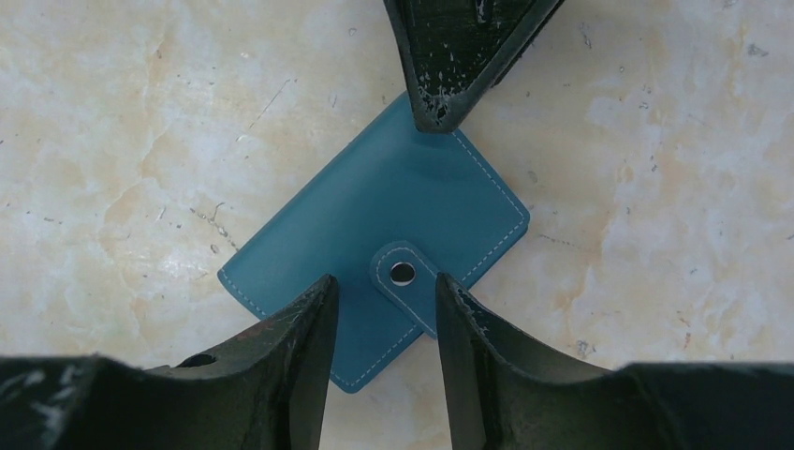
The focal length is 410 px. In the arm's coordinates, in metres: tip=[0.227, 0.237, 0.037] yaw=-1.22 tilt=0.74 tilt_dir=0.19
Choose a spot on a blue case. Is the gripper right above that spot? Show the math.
Blue case: at (409, 202)
Where the gripper would land: (385, 281)
Gap right in the picture ~ 0.009 m
Gap up in the picture ~ 0.030 m
Picture right, in the arm's axes = (cos(yaw), sin(yaw)) = (cos(-1.22), sin(-1.22)) = (0.344, -0.939)
Picture up, in the arm's axes = (-sin(yaw), cos(yaw)) = (0.939, 0.344)
Move = gap right * picture right + gap up * picture up = 0.009 * (0.344, -0.939) + 0.030 * (0.939, 0.344) = (0.031, 0.002) m
Target = tip + move = (0.227, 0.237) + (0.031, 0.002) = (0.258, 0.239) m
Length of the move = sqrt(0.031**2 + 0.002**2) = 0.031 m
Lined up (within 0.02 m)? 0.031 >= 0.02, so no
